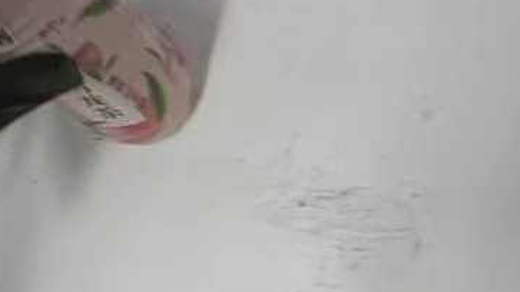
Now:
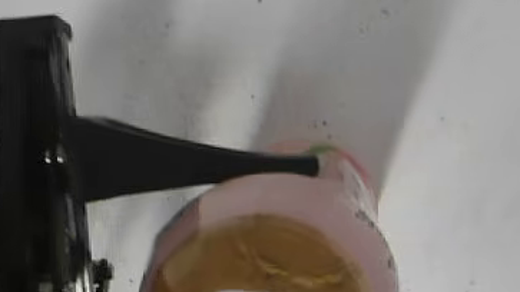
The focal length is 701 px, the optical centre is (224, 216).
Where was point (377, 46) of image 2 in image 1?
out of view
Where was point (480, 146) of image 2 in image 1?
[284, 20]
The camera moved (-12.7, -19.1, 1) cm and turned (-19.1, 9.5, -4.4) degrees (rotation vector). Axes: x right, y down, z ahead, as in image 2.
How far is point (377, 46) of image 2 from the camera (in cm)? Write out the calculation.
Match in image 1: out of view, so can't triangulate
Depth by eye ~ 31.1 cm
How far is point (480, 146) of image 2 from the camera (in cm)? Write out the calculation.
Match in image 1: (284, 20)
Lens distortion: small
Without the rotation = (284, 20) rotated by (19.1, -9.5, 4.4) degrees = (194, -267)
Shift in y = -267 - 146 = -413 px
Pixels from centre = -267 - 216 = -483 px
Depth = (focal length * move down - pixels from centre * move ahead) / shift = (701 * (-19.1) - (-483) * 1) / (-413) = (-13389.1 - (-483)) / (-413) = -12906.1 / (-413) = 31.2 cm
